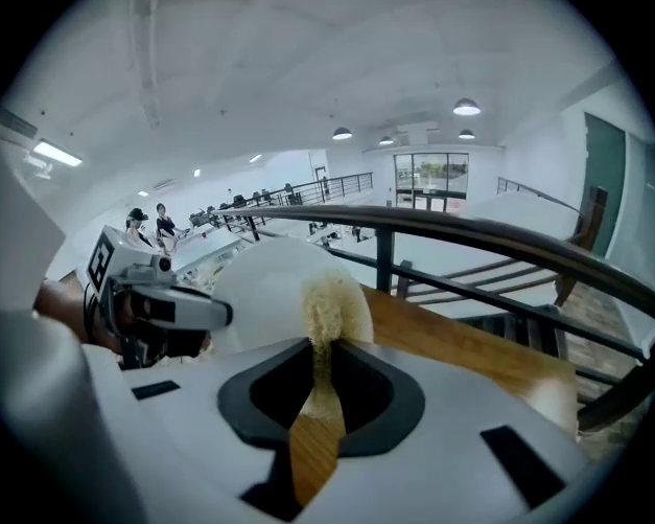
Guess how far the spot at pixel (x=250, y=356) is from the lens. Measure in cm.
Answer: About 6.9 cm from the camera.
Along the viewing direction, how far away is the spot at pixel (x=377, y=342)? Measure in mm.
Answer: About 414 mm.
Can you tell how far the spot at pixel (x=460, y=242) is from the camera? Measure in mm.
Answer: About 374 mm from the camera.
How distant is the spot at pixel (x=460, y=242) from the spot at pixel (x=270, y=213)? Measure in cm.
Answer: approx 108.1 cm
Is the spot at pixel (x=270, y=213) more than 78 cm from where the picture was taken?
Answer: yes
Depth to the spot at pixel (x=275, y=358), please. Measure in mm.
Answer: Estimated at 71 mm.
